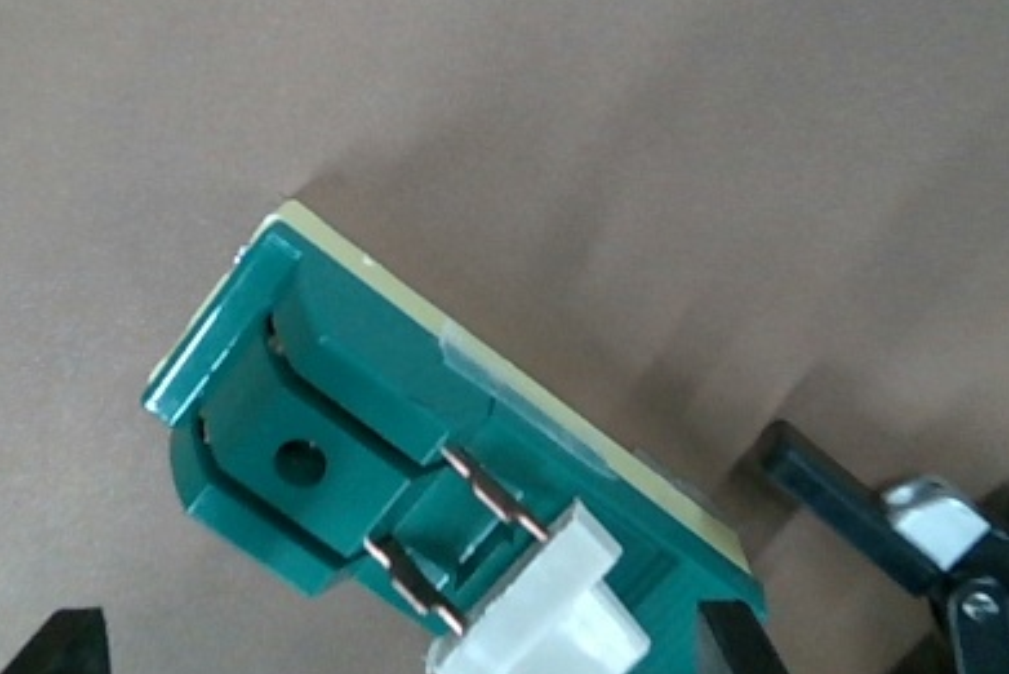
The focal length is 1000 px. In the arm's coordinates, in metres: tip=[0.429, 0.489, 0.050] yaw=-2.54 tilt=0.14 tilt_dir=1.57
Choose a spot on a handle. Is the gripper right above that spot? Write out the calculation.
Handle: pixel (530, 641)
Where the gripper would land: (414, 577)
Offset right in the image ≈ 0.021 m
Offset up in the image ≈ -0.007 m
Image right, in the arm's axes = (cos(yaw), sin(yaw)) = (cos(-2.54), sin(-2.54)) = (-0.824, -0.566)
Image up, in the arm's axes = (-sin(yaw), cos(yaw)) = (0.566, -0.824)
Move = offset right × image right + offset up × image up = 0.021 × (-0.824, -0.566) + (-0.007) × (0.566, -0.824) = (-0.021, -0.006) m
Target = tip + move = (0.429, 0.489) + (-0.021, -0.006) = (0.408, 0.483) m
Length of the move = √((-0.021)² + (-0.006)²) = 0.022 m
Lined up (within 0.02 m)? 0.022 ≥ 0.02, so no
